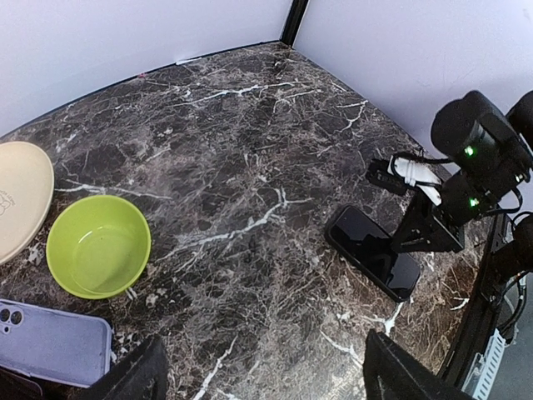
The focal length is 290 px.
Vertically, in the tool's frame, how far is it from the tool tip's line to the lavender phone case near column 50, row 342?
I'd say 13.4 centimetres down.
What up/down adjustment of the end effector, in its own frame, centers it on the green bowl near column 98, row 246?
Shift 7.4 centimetres down.
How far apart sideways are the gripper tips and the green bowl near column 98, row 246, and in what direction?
18.3 centimetres left or so.
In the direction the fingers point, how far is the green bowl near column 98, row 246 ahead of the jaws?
17.4 centimetres or so.
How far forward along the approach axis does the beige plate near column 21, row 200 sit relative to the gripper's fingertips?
About 19.9 centimetres.
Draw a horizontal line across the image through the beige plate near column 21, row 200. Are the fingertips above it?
No.
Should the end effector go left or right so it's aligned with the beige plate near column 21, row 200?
Easy: left.
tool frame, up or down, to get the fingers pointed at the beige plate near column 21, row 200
You'd move down.
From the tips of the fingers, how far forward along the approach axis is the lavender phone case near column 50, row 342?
I'd say 7.4 centimetres.
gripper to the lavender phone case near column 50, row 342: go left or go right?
Looks like left.
